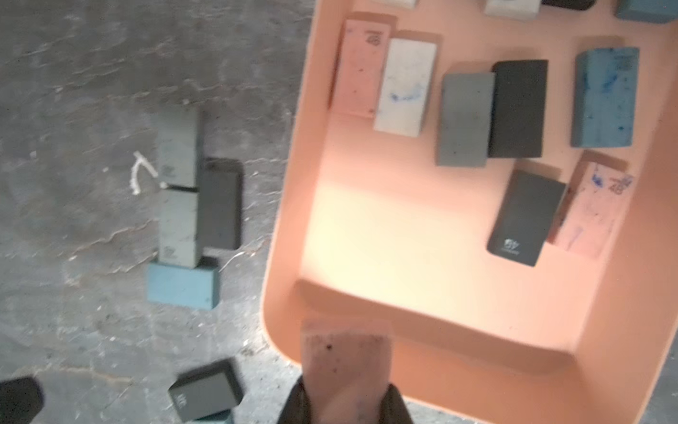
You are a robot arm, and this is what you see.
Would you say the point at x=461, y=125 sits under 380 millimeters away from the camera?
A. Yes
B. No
A. Yes

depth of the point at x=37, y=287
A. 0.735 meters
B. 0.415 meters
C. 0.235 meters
C. 0.235 meters

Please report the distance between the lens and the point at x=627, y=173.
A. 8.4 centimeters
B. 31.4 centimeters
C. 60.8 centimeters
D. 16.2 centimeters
D. 16.2 centimeters

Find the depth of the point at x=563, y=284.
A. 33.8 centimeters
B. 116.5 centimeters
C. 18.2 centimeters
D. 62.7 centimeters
C. 18.2 centimeters

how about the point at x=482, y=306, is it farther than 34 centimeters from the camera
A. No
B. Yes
A. No

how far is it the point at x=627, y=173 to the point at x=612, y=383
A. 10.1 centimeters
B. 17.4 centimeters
A. 10.1 centimeters

